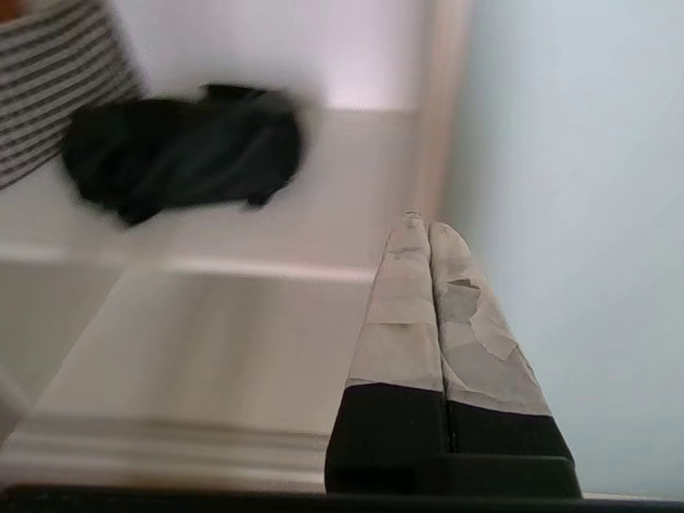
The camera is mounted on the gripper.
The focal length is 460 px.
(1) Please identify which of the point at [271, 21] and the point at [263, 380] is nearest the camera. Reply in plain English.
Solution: It's the point at [271, 21].
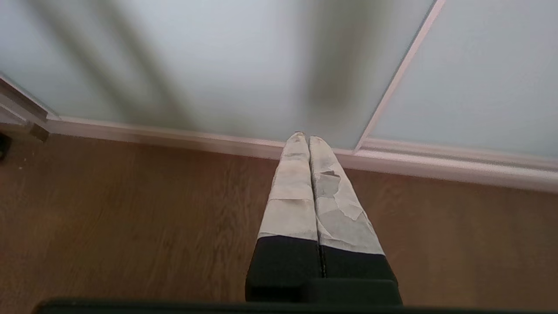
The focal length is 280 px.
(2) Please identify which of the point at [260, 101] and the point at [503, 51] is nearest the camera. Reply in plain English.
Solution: It's the point at [503, 51].
